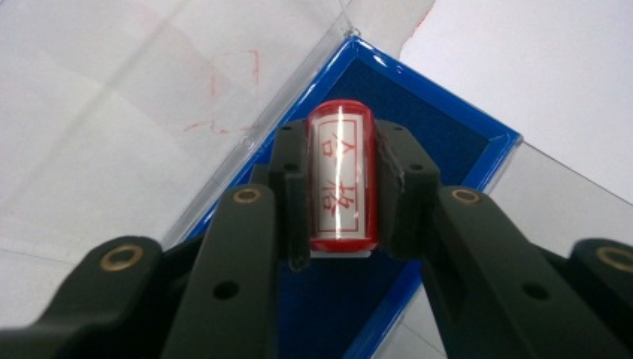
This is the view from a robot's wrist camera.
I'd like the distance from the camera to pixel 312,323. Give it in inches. Maybe 4.7in.
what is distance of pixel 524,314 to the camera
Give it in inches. Pixel 524,314 sits about 1.9in away.
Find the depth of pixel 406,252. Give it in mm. 90mm or so.
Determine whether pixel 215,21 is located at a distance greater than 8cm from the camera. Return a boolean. True
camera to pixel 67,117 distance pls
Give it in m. It's 0.164m away.
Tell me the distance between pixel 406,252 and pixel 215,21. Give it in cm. Somewhere around 15.3cm.
